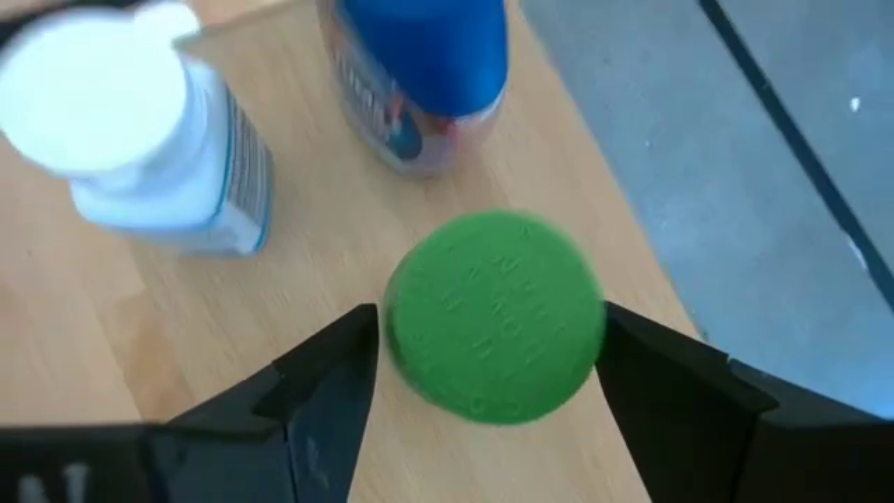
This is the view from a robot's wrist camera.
Query: In image coordinates where x increases rightward, what sign, positive or negative, does the horizontal displacement from the white bottle at pixel column 154, row 126 to the blue-capped bottle at pixel column 412, row 77 have?
Result: positive
Query: If the items were listed from top to bottom as they appear in the image, would the white bottle at pixel column 154, row 126 come after the green-capped bottle at pixel column 492, row 336?
Result: no
Query: If the green-capped bottle at pixel column 492, row 336 were exchanged with the white bottle at pixel column 154, row 126, would the green-capped bottle at pixel column 492, row 336 have to travel rightward in the camera's view?
Result: no
Query: A scan reads the image's pixels row by row starting from the top. Which does it reach first, the blue-capped bottle at pixel column 412, row 77 or the green-capped bottle at pixel column 492, row 336?
Result: the blue-capped bottle
